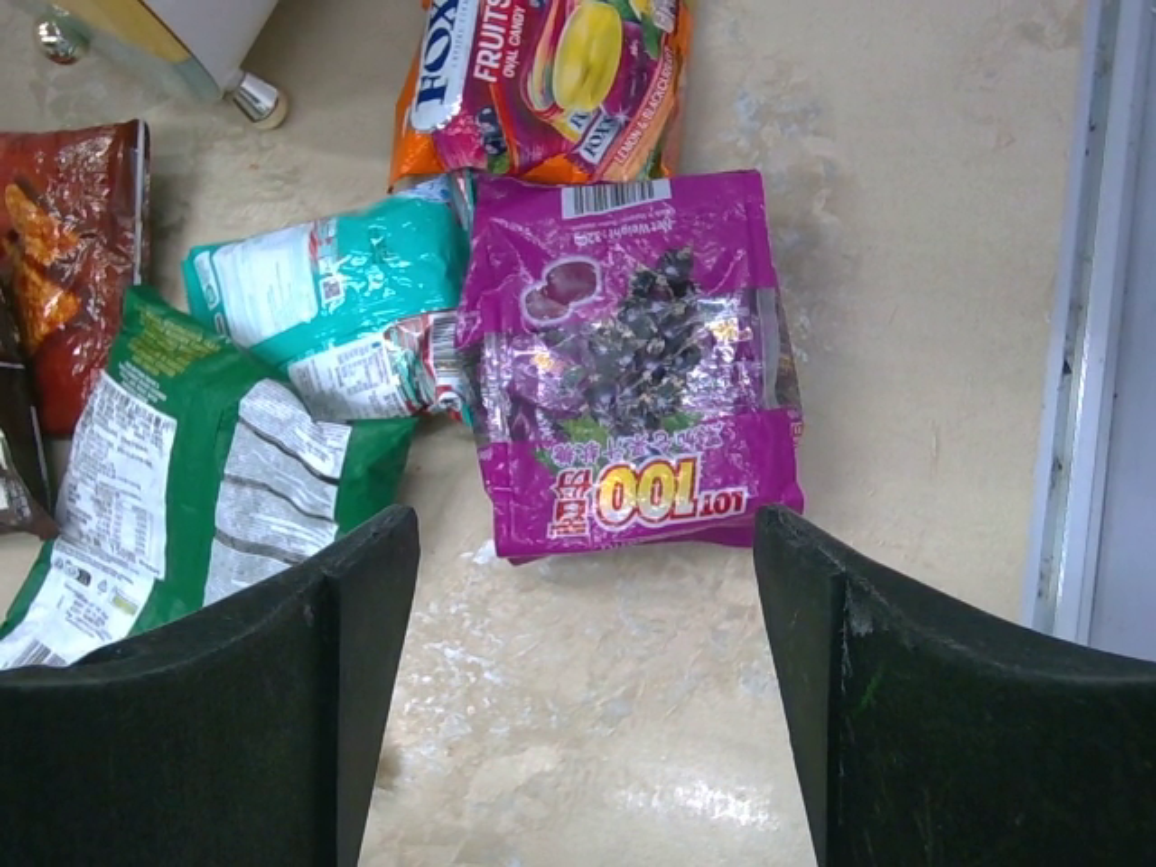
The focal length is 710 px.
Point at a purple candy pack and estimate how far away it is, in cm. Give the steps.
Position in the image: (624, 362)
Endpoints: (613, 190), (641, 541)
Size in pixels = sqrt((641 - 613)**2 + (541 - 190)**2) = 352 px
Physical size ~ 14.8 cm
Depth = focal length * physical size / size in pixels = 710 * 14.8 / 352 = 29.9 cm
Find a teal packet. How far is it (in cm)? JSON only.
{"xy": [335, 271], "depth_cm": 34.2}
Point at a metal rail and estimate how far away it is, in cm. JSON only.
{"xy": [1084, 307], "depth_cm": 33.5}
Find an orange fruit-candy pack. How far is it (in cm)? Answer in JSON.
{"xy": [544, 82], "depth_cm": 33.8}
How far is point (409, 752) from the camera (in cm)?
34.9
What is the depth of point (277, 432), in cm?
31.7
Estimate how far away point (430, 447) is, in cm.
36.4
